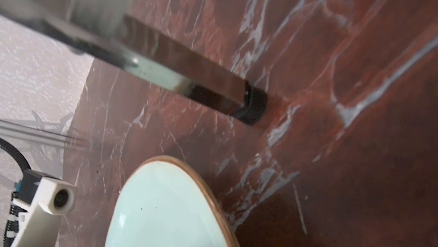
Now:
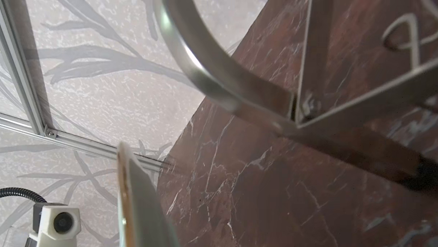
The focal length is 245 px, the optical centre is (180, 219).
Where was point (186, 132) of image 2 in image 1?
[83, 99]
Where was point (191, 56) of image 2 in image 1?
moved
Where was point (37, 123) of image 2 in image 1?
out of view
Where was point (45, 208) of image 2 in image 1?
moved
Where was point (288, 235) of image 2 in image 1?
hidden
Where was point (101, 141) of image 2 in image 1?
out of view
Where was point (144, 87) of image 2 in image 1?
[21, 42]
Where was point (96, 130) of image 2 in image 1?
out of view
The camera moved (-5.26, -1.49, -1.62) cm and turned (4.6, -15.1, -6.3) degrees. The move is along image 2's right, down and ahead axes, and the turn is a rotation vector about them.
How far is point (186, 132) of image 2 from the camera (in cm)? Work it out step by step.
Match in image 1: (83, 99)
Lens distortion: small, but non-square pixels can throw off triangulation
Estimated depth: about 59.5 cm
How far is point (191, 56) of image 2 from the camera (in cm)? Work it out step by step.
Match in image 1: it moved, so can't triangulate
Estimated depth: about 9.0 cm
